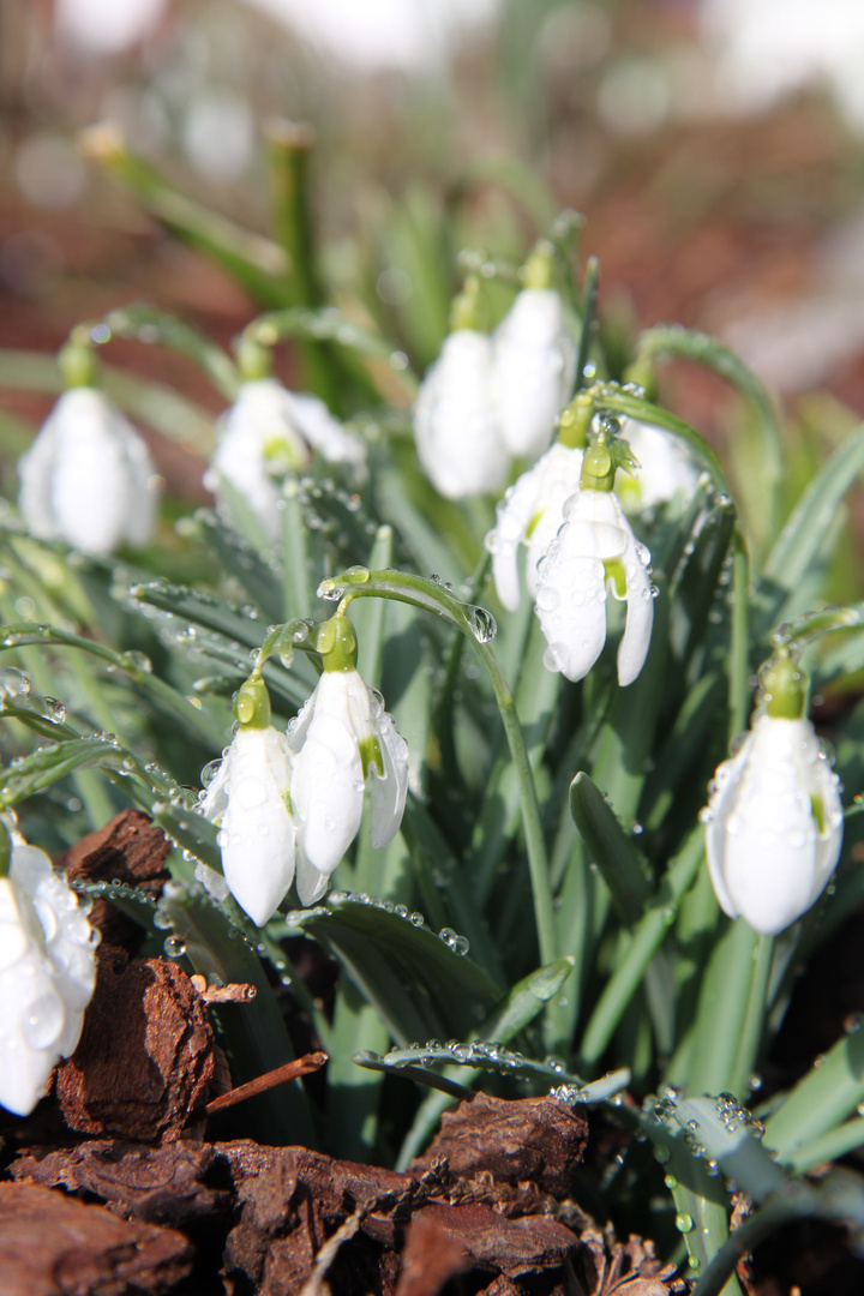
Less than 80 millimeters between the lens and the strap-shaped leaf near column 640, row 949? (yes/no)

no

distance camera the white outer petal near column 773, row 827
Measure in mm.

129 millimeters

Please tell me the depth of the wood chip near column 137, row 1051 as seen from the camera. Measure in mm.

144 millimeters

